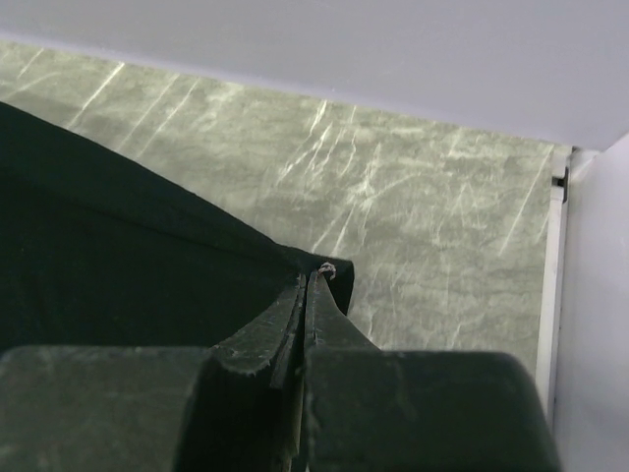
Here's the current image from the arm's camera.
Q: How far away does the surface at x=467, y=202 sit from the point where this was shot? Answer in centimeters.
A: About 25.8cm from the camera.
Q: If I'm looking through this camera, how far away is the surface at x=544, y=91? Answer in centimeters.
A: Maybe 23.3cm.
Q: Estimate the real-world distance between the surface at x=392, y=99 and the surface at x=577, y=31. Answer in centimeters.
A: Straight line: 11.3cm.
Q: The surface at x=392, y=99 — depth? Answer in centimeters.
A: I'd estimate 27.3cm.
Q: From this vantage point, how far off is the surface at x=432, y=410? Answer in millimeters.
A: Approximately 31mm.
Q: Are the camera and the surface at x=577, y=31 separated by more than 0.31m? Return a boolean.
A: False
